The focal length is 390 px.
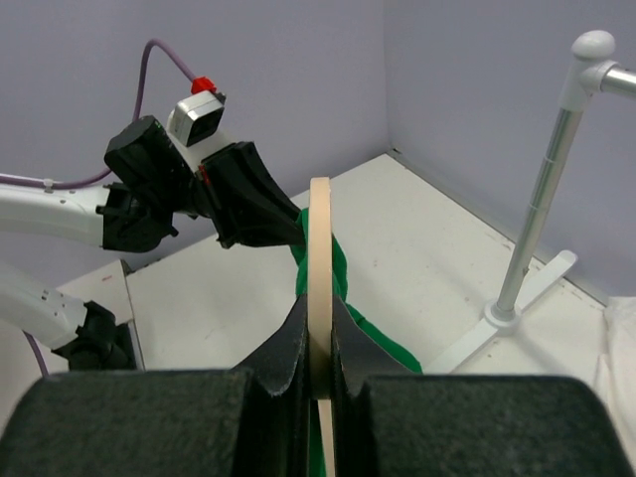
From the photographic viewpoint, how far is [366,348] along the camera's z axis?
94mm

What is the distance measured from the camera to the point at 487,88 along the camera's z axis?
0.69 meters

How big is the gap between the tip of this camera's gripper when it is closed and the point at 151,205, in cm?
36.5

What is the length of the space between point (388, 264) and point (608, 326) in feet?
1.19

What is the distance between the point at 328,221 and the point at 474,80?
2.336 ft

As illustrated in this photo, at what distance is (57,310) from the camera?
54.4cm

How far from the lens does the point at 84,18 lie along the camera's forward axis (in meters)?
0.61

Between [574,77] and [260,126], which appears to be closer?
[574,77]

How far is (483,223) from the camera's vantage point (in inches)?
31.36

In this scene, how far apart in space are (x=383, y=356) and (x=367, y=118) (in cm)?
97.3

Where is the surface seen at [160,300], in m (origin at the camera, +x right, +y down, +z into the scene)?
(-0.335, 0.113, 0.789)

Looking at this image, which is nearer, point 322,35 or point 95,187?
point 95,187

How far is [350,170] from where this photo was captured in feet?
3.29

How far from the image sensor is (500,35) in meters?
0.62

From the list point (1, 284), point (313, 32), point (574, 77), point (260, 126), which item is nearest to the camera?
point (574, 77)

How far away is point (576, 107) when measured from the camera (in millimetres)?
352

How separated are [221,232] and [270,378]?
1.157ft

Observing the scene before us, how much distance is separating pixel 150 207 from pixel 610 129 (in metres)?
0.62

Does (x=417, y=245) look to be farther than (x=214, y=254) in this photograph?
No

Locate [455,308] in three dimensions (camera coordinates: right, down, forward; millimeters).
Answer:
(222, 109, 666)

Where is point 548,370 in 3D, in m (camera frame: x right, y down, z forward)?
(0.326, 0.184, 0.568)

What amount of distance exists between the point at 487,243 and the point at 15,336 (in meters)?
0.95

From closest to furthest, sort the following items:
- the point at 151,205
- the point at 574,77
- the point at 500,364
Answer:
the point at 574,77 < the point at 151,205 < the point at 500,364

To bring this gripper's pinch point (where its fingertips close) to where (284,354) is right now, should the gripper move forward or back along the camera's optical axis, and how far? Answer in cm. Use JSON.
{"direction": "back", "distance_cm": 6.0}

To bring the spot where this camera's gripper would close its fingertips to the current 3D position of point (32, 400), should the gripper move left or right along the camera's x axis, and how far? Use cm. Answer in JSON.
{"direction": "left", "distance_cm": 2.4}

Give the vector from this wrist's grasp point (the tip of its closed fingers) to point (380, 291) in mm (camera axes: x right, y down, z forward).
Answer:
(101, 68, 569)

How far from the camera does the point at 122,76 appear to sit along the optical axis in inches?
26.79
